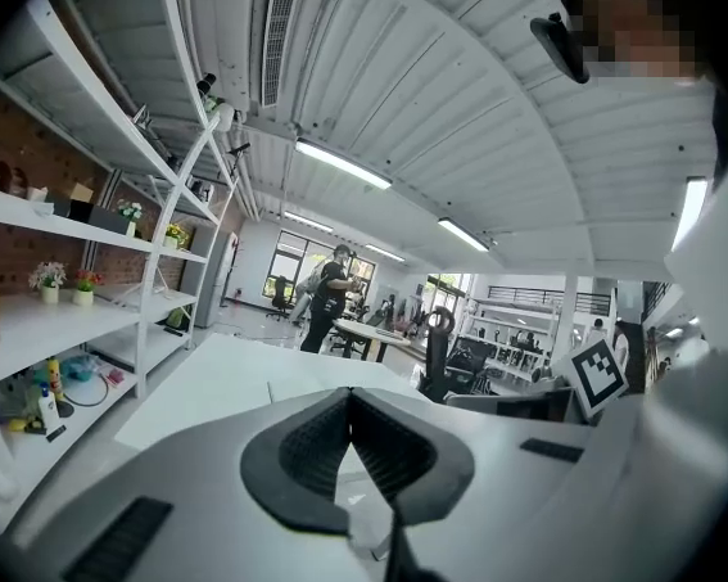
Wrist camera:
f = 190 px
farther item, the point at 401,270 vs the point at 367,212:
the point at 401,270
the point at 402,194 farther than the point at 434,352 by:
1.44 m
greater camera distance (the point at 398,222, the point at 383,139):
the point at 398,222
